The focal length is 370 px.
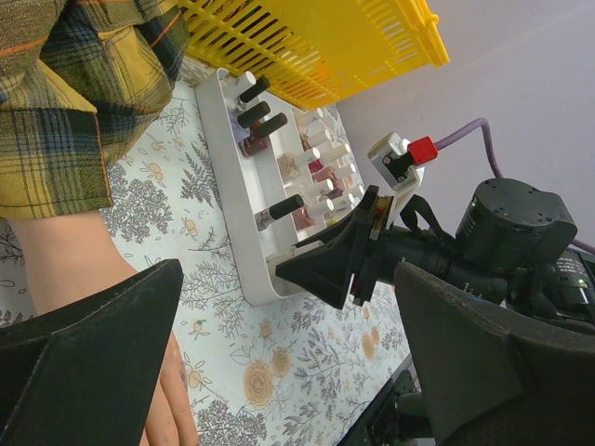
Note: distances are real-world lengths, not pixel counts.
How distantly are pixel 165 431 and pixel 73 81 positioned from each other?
0.224 meters

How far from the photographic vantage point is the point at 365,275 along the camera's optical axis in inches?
12.91

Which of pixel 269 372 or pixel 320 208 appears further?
pixel 320 208

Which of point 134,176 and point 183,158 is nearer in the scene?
point 134,176

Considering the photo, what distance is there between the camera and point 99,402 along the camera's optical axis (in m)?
0.089

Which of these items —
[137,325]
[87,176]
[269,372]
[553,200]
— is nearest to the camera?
[137,325]

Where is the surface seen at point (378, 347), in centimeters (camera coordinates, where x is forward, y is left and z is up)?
(58.4, -14.3, -19.5)

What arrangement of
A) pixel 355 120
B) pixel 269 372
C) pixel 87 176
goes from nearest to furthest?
pixel 87 176 → pixel 269 372 → pixel 355 120

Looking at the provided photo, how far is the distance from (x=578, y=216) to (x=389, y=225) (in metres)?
0.540

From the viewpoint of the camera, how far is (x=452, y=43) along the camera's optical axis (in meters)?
0.725

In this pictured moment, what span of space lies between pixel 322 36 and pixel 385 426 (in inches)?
20.53

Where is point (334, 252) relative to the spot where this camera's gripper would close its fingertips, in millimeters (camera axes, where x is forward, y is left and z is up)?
(181, -41, -5)

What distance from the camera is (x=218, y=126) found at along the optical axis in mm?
390

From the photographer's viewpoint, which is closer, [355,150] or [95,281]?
[95,281]

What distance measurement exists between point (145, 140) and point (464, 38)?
67.7 centimetres

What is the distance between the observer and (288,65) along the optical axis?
1.587 feet

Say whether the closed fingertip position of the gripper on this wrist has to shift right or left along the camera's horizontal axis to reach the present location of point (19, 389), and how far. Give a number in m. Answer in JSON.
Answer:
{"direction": "left", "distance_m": 0.046}

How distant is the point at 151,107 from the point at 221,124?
0.131m

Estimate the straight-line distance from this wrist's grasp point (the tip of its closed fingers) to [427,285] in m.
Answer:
0.056

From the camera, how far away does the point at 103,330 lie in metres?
0.090

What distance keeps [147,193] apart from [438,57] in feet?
1.474

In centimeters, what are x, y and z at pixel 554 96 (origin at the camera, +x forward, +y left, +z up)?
(64.3, -47.2, 23.3)

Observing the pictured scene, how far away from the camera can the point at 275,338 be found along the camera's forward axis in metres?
0.386

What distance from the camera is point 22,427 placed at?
0.220 ft

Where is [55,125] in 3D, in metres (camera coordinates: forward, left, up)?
(0.185, 0.121, 0.052)

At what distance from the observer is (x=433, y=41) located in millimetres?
475

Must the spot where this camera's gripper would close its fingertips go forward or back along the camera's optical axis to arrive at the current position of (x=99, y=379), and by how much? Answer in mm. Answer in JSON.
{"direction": "back", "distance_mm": 61}
